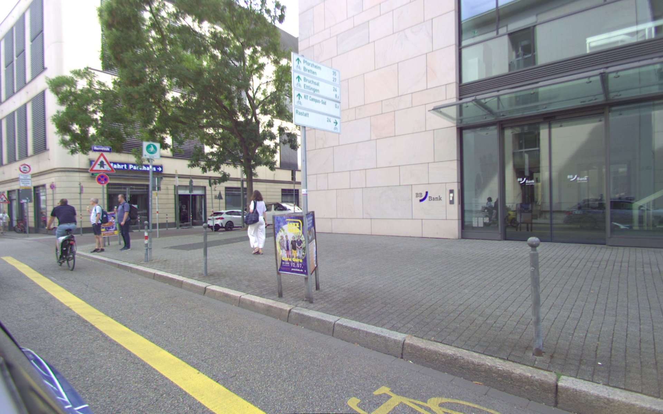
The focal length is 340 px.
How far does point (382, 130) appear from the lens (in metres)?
12.1

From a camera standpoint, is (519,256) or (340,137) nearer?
(519,256)

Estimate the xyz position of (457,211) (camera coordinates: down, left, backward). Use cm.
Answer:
(17, -398, -1043)

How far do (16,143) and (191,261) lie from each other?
100ft

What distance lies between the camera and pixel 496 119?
31.7 feet

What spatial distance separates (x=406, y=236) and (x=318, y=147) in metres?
5.17

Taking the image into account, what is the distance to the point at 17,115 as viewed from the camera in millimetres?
28050

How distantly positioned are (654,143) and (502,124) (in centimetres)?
1745

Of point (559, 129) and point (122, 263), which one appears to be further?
point (559, 129)

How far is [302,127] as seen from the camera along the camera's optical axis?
5.01 m

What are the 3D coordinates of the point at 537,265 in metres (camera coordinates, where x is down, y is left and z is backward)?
(1.07, -3.88, -6.34)

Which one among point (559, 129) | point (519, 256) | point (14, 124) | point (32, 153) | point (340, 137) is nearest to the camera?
point (519, 256)

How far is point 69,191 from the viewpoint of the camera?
74.2 ft

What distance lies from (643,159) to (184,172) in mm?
31925

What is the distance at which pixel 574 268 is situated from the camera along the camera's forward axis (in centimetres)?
598

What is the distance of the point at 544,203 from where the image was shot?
2447cm

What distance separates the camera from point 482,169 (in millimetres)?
27158

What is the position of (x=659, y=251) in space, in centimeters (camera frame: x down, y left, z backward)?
(94, -700, -724)

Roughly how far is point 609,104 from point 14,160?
41.0m

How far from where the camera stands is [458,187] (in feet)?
34.1

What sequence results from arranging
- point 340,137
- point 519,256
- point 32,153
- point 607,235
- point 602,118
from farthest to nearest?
point 32,153
point 340,137
point 602,118
point 607,235
point 519,256

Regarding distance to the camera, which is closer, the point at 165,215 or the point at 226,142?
the point at 226,142

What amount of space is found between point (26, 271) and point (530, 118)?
44.9 ft
